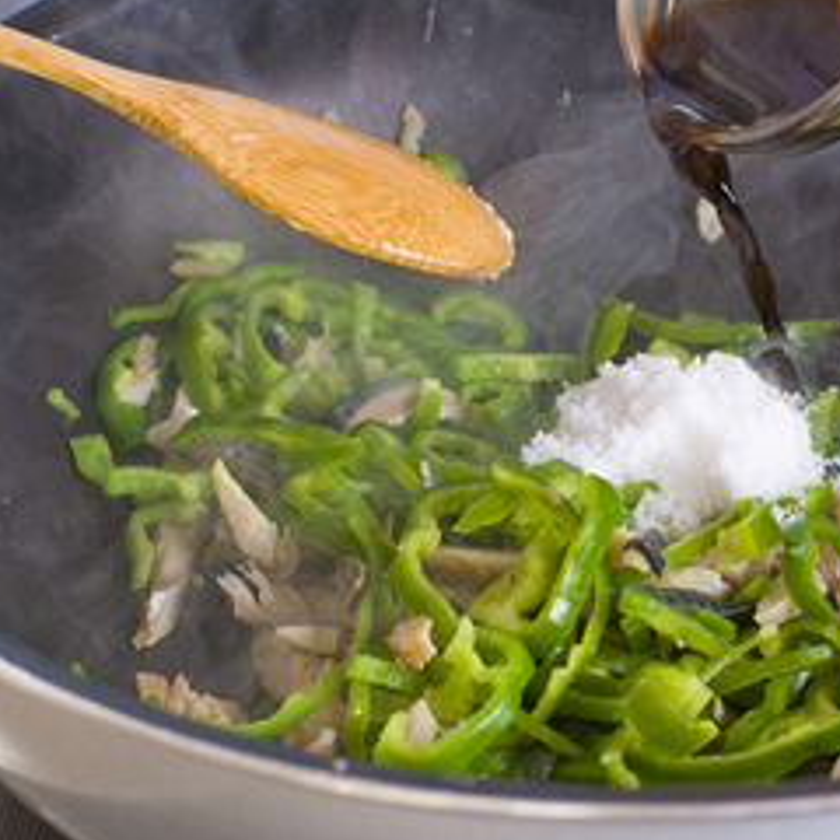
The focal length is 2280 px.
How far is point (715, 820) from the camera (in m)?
0.24
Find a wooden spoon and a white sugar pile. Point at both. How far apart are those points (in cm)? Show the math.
Wooden spoon: pixel (239, 145), depth ~ 35.4 cm
White sugar pile: pixel (684, 435), depth ~ 36.4 cm
Gap in the image plane ~ 8.3 cm
Depth gap = 36.4 - 35.4 = 1.0 cm
Total distance = sqrt(gap in the image plane**2 + depth gap**2) = sqrt(8.3**2 + 1.0**2) = 8.4 cm
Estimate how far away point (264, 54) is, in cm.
41.5
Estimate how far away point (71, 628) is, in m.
0.35
